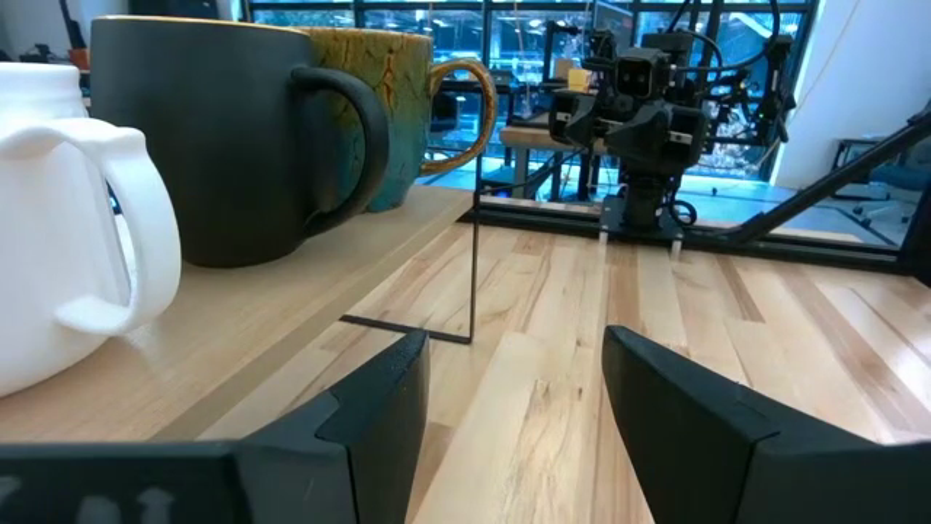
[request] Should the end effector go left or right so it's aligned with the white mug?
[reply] left
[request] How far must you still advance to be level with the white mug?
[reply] 3.2 centimeters
